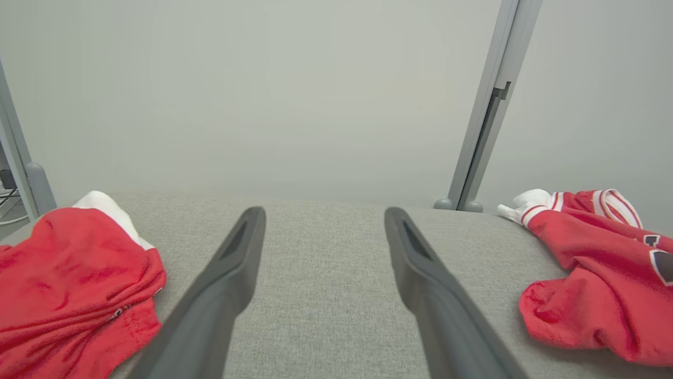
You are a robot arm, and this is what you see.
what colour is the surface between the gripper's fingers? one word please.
grey
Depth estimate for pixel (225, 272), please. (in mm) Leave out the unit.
77
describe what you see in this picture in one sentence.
two grey gripper fingers point over a grey fabric-like surface with a red and white piece of clothing or cloth on each side and a pale panel behind.
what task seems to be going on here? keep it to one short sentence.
it looks like the gripper is being used to handle clothes, though it isn't holding any right now.
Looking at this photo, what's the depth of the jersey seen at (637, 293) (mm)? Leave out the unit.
219
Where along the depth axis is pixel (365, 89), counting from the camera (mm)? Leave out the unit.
616
